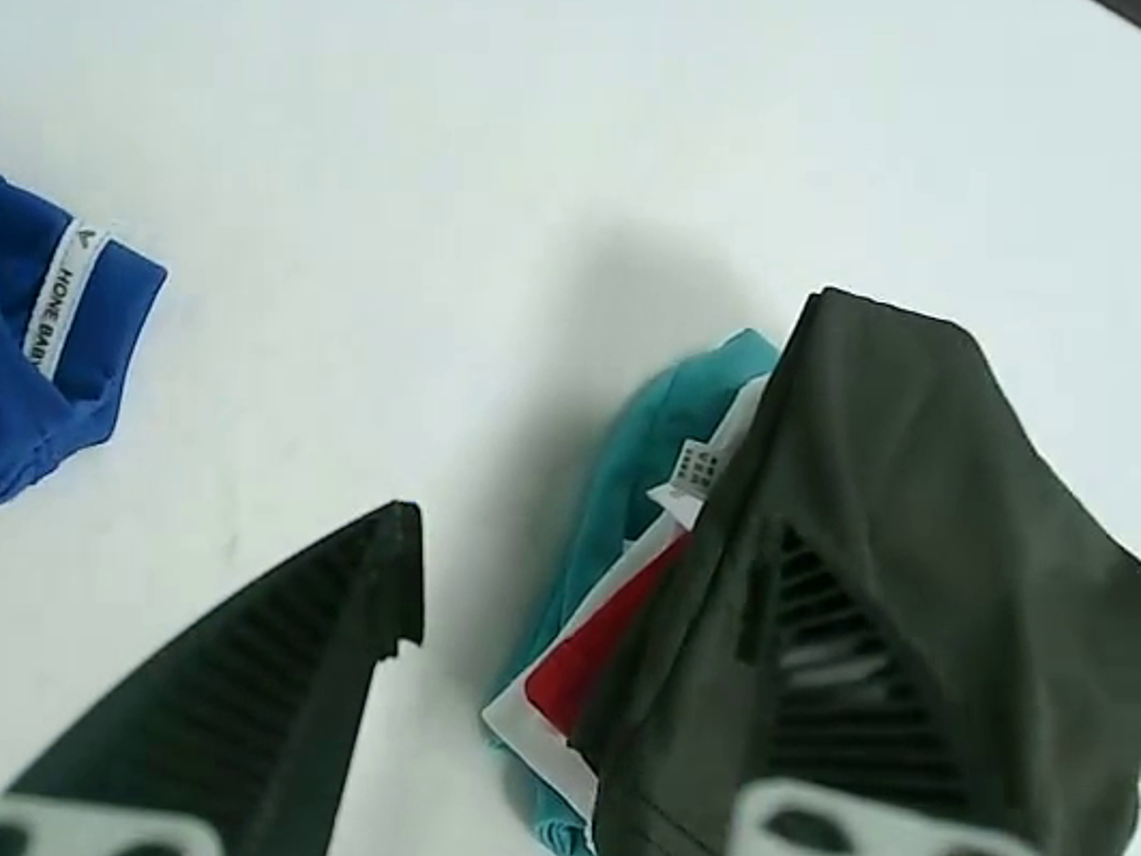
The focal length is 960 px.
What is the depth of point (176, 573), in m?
0.266
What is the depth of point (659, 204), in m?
0.331
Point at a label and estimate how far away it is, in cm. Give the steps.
Pixel: (80, 247)
Edge pixels: (34, 363), (89, 226)
Span in the image = √((89 - 34)² + (363 - 226)²) = 148 px
True span ≈ 4.0 cm
Distance from the camera = focal length · true span / span in the image = 960 · 4.0 / 148 = 25.9 cm
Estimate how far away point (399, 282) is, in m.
0.300
